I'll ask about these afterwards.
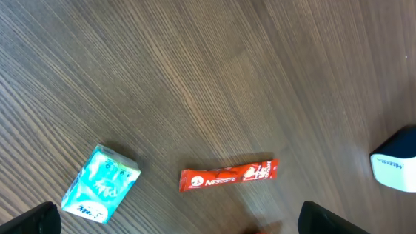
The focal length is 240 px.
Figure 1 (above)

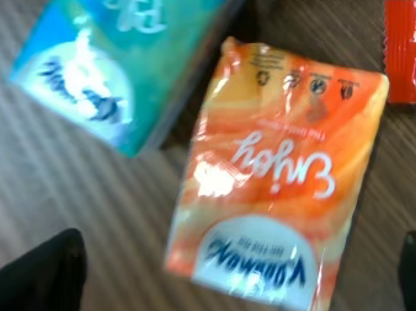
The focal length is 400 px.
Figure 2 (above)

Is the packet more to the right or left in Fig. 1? left
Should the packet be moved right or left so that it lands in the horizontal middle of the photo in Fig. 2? left
